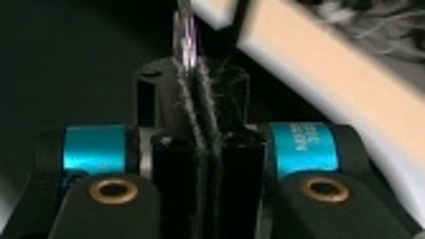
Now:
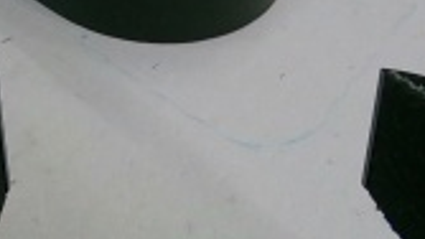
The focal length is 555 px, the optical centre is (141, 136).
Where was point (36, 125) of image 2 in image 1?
out of view
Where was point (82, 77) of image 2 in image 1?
out of view
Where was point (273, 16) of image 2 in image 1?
out of view
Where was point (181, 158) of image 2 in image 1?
out of view
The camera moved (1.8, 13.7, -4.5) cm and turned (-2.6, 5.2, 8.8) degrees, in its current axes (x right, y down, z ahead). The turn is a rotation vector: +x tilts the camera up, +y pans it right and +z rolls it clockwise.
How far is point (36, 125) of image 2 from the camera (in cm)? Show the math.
Match in image 1: out of view, so can't triangulate
Depth by eye ≈ 23.1 cm
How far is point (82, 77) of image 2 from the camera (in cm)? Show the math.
Match in image 1: out of view, so can't triangulate
Depth by eye ≈ 25.0 cm
